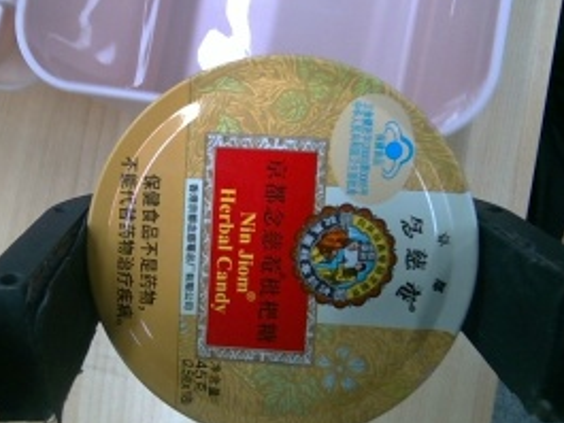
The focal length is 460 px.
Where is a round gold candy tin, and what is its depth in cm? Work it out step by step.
Position in the image: (282, 245)
Edges: (88, 247), (475, 247)
Apparent span = 475 - 88 = 387 px
Real span ~ 6.7 cm
Depth = focal length * real span / apparent span = 460 * 6.7 / 387 = 8.0 cm
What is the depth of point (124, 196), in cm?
8.0
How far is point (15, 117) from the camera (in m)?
0.298
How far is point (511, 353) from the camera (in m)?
0.076
